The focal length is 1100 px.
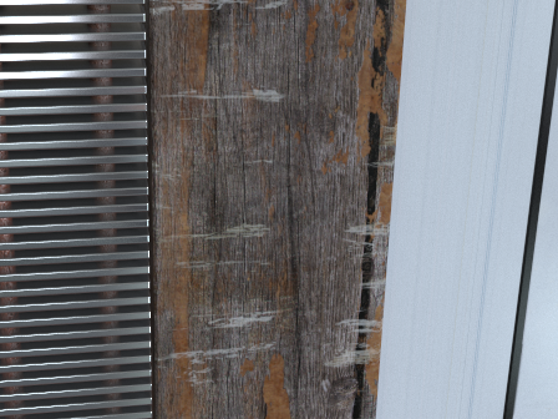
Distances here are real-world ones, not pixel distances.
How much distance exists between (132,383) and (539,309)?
282mm

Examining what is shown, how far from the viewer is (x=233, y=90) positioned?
65 centimetres

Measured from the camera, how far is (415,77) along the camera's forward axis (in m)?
0.68

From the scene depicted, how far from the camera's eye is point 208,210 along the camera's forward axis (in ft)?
2.23

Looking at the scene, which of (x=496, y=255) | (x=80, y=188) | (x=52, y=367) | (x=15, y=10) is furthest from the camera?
(x=496, y=255)

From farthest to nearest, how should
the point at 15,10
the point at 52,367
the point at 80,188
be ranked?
the point at 52,367
the point at 80,188
the point at 15,10

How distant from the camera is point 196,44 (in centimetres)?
64

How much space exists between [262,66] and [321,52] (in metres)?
0.04

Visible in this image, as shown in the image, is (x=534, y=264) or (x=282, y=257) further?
(x=534, y=264)

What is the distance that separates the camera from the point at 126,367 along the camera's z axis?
710mm

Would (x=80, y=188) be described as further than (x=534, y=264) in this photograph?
No

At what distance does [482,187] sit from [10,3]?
0.32 meters

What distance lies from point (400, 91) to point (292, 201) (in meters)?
0.10

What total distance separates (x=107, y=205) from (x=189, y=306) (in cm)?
9

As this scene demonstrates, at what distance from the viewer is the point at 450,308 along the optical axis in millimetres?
753

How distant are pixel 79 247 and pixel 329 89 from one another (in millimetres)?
180

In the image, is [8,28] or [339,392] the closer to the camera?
[8,28]

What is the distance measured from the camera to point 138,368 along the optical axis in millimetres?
709

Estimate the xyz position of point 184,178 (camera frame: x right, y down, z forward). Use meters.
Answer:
(-0.06, -0.02, 0.67)

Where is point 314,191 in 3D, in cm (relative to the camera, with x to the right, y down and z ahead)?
(2, -1, 69)

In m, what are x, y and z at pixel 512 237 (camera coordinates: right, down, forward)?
(0.16, 0.02, 0.74)

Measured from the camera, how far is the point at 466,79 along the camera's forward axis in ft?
2.25

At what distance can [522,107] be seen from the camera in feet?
2.29
